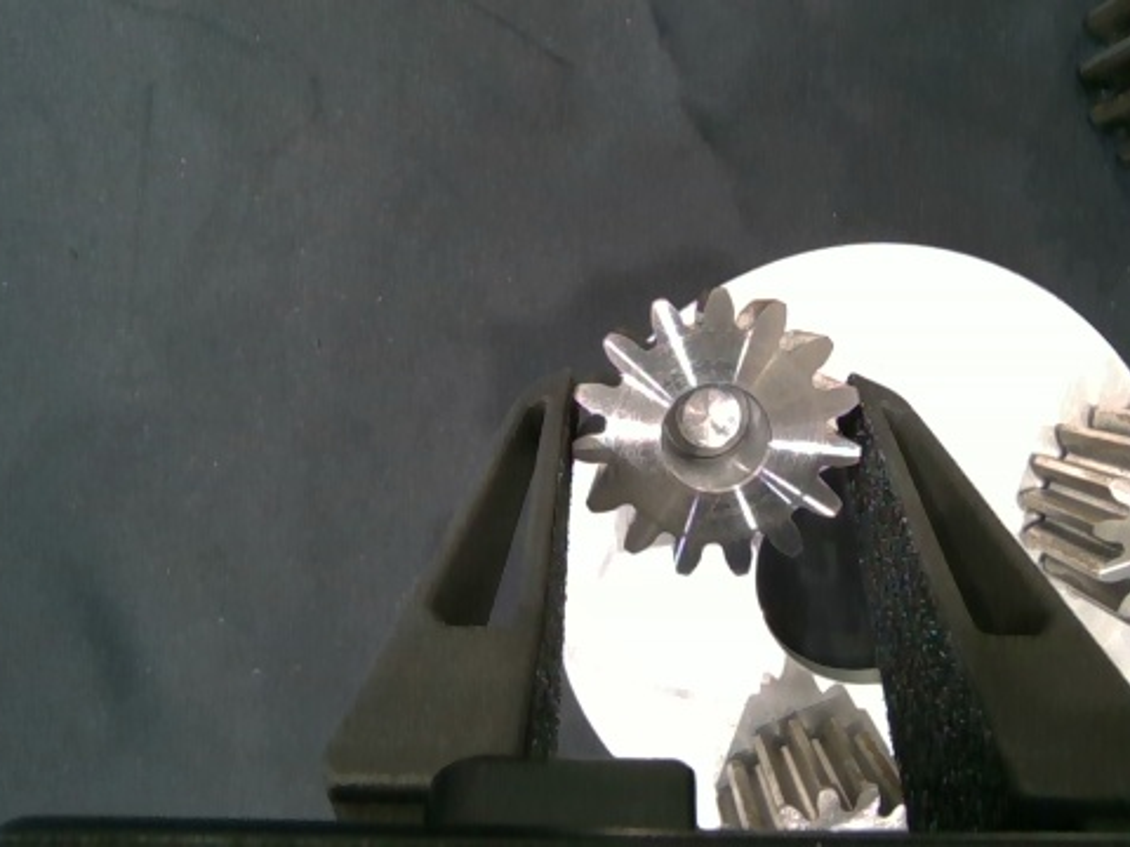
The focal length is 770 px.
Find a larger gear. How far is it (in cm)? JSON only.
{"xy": [719, 443], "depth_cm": 11.3}
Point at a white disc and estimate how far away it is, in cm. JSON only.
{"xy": [942, 325], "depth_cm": 16.1}
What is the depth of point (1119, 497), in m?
0.139
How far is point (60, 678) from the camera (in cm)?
16.7
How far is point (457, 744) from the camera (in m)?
0.066
